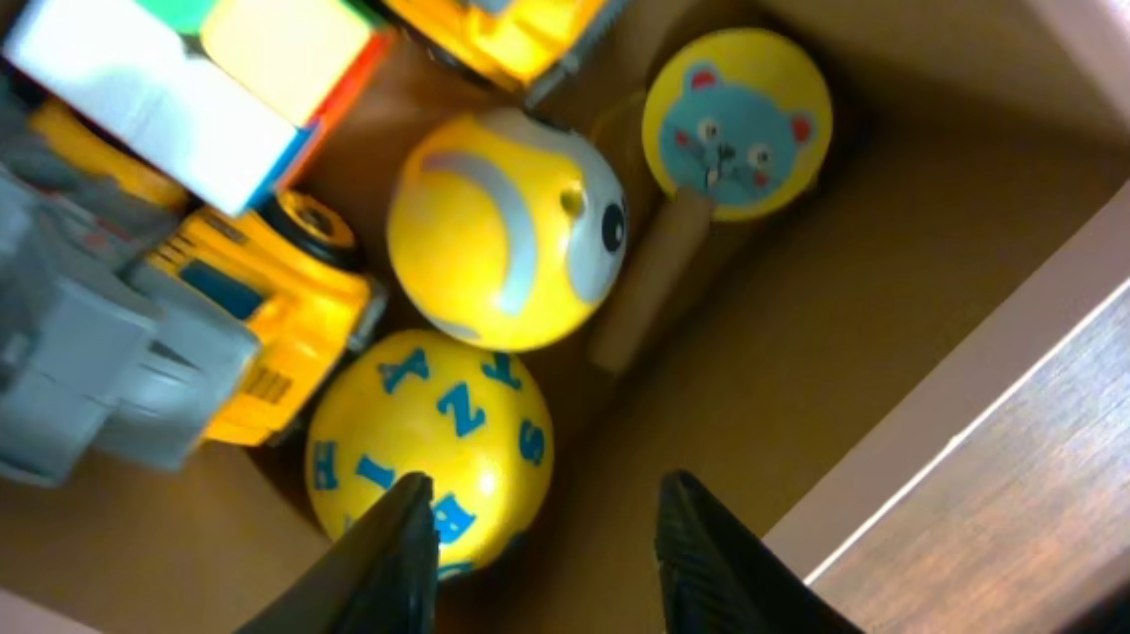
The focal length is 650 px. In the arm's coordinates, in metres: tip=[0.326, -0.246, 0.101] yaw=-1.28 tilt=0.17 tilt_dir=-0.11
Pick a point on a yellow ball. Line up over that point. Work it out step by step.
Yellow ball: at (433, 411)
Where the gripper would land: (531, 348)
Error right in the picture ≈ -0.023 m
Error up in the picture ≈ -0.014 m
Picture right, in the arm's axes = (cos(yaw), sin(yaw)) = (cos(-1.28), sin(-1.28)) = (0.287, -0.958)
Picture up, in the arm's axes = (-sin(yaw), cos(yaw)) = (0.958, 0.287)
Move = error right × picture right + error up × picture up = -0.023 × (0.287, -0.958) + (-0.014) × (0.958, 0.287) = (-0.020, 0.018) m
New position = tip + move = (0.326, -0.246) + (-0.020, 0.018) = (0.306, -0.228) m
Length of the move = √((-0.020)² + 0.018²) = 0.027 m
Lined up before moving (within 0.02 m)? 0.027 ≥ 0.02, so no
